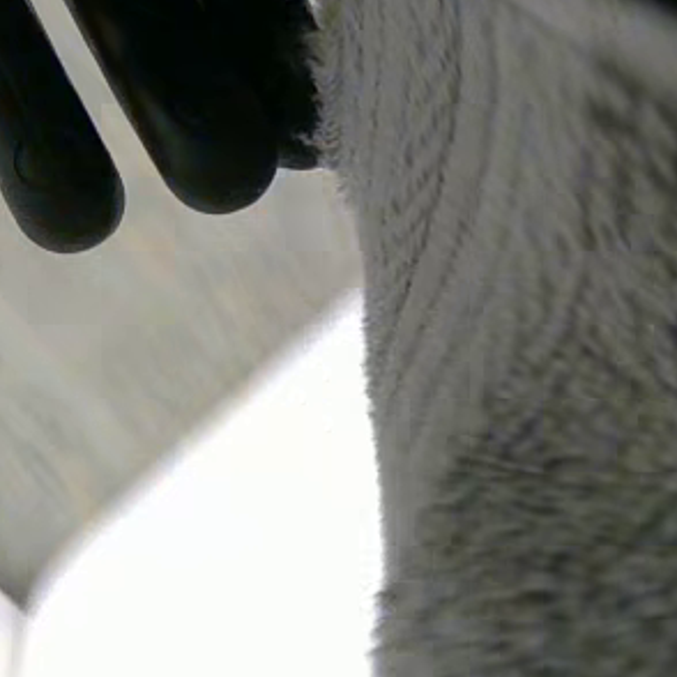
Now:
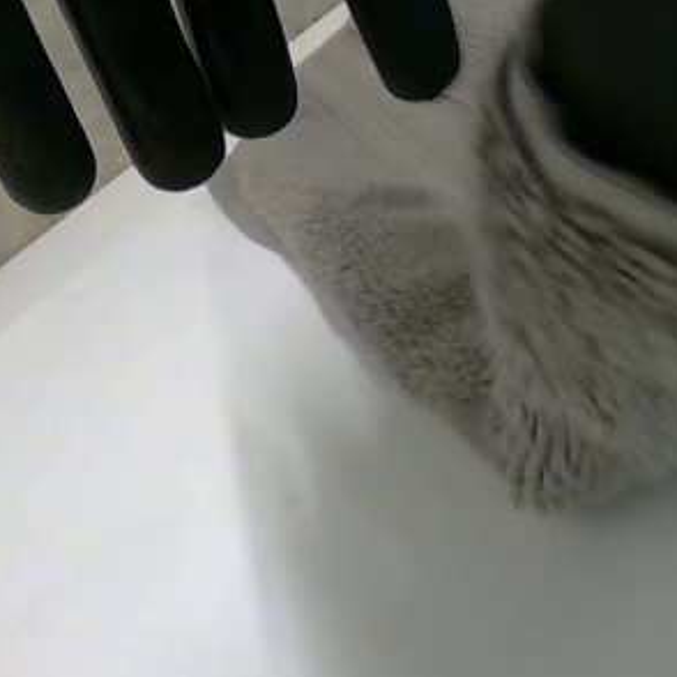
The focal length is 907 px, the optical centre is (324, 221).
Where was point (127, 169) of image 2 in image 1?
[186, 452]
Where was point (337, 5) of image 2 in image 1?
[362, 288]
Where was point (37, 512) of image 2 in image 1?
out of view
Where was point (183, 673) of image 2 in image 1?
out of view
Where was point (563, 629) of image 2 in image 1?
out of view
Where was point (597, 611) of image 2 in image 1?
out of view
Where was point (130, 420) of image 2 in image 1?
out of view
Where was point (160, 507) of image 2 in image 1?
out of view
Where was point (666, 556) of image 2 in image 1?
out of view
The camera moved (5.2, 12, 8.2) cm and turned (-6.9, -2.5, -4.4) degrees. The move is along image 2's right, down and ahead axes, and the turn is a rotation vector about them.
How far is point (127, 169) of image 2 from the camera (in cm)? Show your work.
In image 1: (186, 452)
Lens distortion: small
Corrected for the turn = (186, 452) rotated by (6.9, 2.5, 4.4) degrees = (216, 328)
Parallax in y = 328 - 169 = 159 px
Pixels from centre = 328 - 221 = 107 px
Depth = (focal length · move down - pixels from centre · move ahead) / parallax = (907 · 12 - 107 · 8.2) / 159 = (10884 - 877.4) / 159 = 10006.6 / 159 = 62.9 cm
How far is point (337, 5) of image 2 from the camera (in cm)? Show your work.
In image 1: (362, 288)
Lens distortion: small
Corrected for the turn = (362, 288) rotated by (6.9, 2.5, 4.4) degrees = (401, 183)
Parallax in y = 183 - 5 = 178 px
Pixels from centre = 183 - 221 = -38 px
Depth = (focal length · move down - pixels from centre · move ahead) / parallax = (907 · 12 - (-38) · 8.2) / 178 = (10884 - (-311.6)) / 178 = 11195.6 / 178 = 62.9 cm
